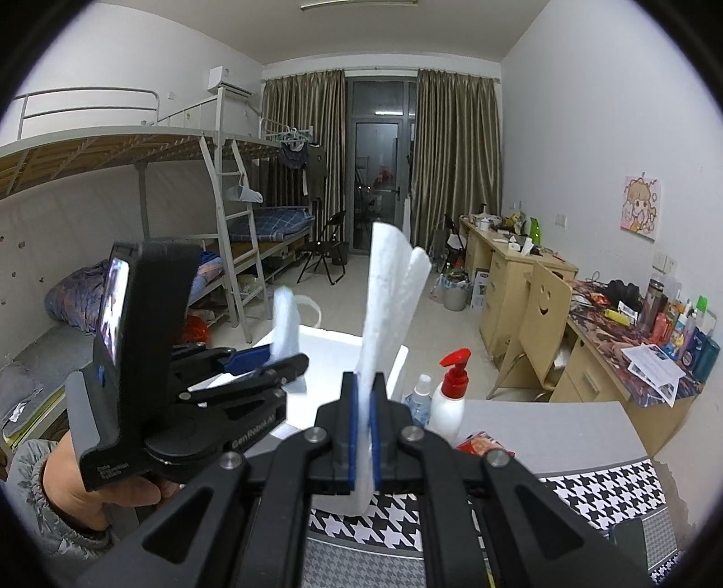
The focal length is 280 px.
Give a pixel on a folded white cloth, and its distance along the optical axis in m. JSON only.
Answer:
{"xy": [389, 290], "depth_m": 0.124}

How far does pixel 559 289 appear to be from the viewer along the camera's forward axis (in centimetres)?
82.6

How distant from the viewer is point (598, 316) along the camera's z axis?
76.4cm

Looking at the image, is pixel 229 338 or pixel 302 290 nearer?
pixel 229 338

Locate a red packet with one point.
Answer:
(484, 446)

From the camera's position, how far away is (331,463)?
6.9 cm

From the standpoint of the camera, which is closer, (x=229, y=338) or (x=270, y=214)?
(x=229, y=338)

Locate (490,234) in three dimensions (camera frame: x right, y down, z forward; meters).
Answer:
(1.110, -0.633, 2.145)

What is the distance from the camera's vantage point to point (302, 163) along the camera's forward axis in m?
2.544

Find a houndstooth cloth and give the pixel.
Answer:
[601,493]

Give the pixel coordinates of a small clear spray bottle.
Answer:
(420, 403)

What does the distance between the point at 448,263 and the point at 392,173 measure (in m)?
1.536

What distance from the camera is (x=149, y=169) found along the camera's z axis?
1696mm

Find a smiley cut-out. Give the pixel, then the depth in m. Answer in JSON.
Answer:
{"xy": [542, 312], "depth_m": 0.957}

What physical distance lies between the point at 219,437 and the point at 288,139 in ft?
9.966

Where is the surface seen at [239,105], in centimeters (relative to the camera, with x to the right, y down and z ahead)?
(-159.5, -265.0, 263.7)

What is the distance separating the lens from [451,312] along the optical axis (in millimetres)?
2407

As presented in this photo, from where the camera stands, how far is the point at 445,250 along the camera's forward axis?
3.062 meters

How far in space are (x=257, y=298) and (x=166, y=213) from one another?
128.9 centimetres

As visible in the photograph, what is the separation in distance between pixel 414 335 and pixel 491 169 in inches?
98.26

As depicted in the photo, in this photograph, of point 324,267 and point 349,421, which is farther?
point 324,267

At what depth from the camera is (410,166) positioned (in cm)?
329.7
